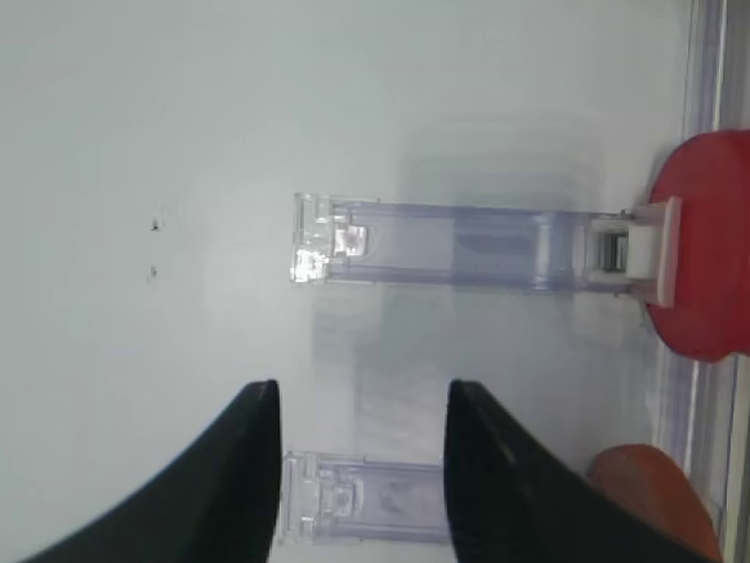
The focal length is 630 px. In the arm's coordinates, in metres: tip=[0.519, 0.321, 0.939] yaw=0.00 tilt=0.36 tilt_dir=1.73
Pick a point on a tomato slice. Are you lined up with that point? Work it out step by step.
Tomato slice: at (718, 255)
Going straight down, the gripper lands at: (378, 317)
Gap right in the image ≈ 0.110 m
Gap up in the image ≈ 0.027 m
Image right, in the arm's axes = (cos(yaw), sin(yaw)) = (cos(0.00), sin(0.00)) = (1.000, 0.000)
Image up, in the arm's axes = (-sin(yaw), cos(yaw)) = (0.000, 1.000)
Move = gap right × image right + gap up × image up = 0.110 × (1.000, 0.000) + 0.027 × (0.000, 1.000) = (0.110, 0.027) m
Target = tip + move = (0.519, 0.321) + (0.110, 0.027) = (0.629, 0.348) m
Distance to move = √(0.110² + 0.027²) = 0.113 m
Lined up (within 0.02 m)? 0.113 ≥ 0.02, so no
